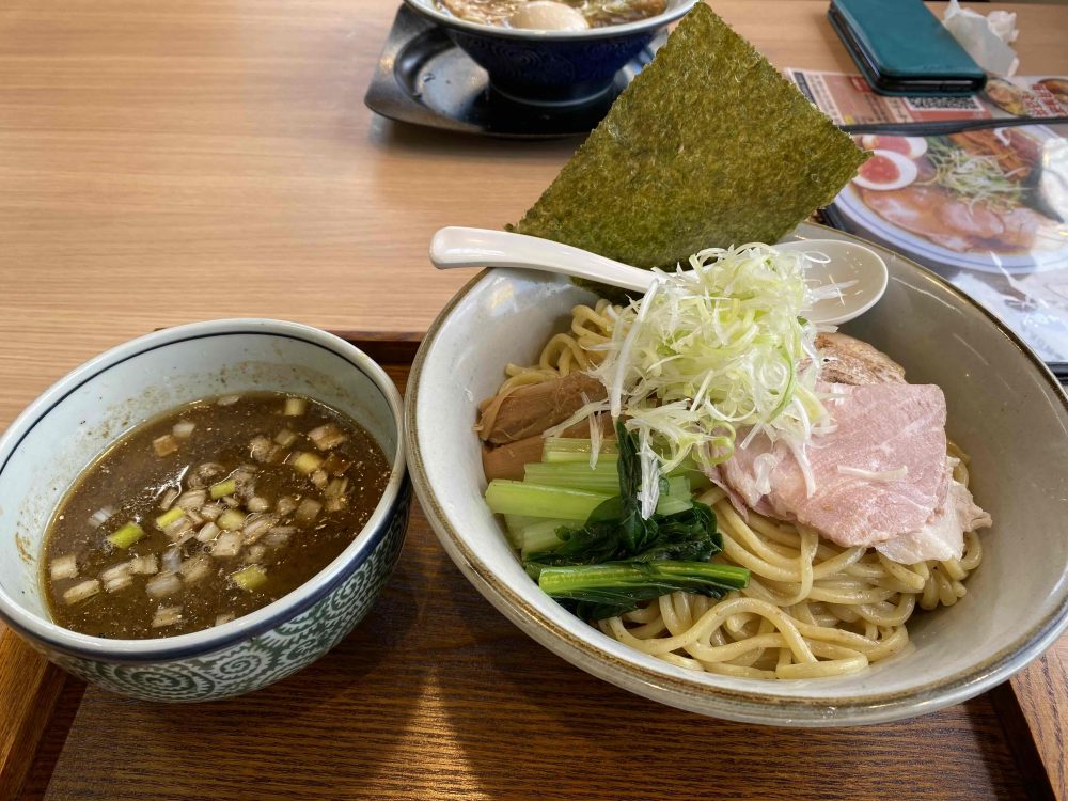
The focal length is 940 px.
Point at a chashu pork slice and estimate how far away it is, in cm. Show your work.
Position in the image: (854, 467)
Endpoints: (735, 495), (944, 441)
Span in the image = √((944 − 735)² + (495 − 441)²) = 216 px
Actual span ≈ 6.9 cm
Depth = focal length × actual span / span in the image = 940 × 6.9 / 216 = 30.0 cm
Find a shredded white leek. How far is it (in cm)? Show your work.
Position in the image: (716, 359)
Endpoints: (639, 434), (807, 263)
Span in the image = √((807 − 639)² + (434 − 263)²) = 240 px
Actual span ≈ 7.8 cm
Depth = focal length × actual span / span in the image = 940 × 7.8 / 240 = 30.6 cm
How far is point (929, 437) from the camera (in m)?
0.301
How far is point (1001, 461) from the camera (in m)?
0.304
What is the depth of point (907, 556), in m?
0.287
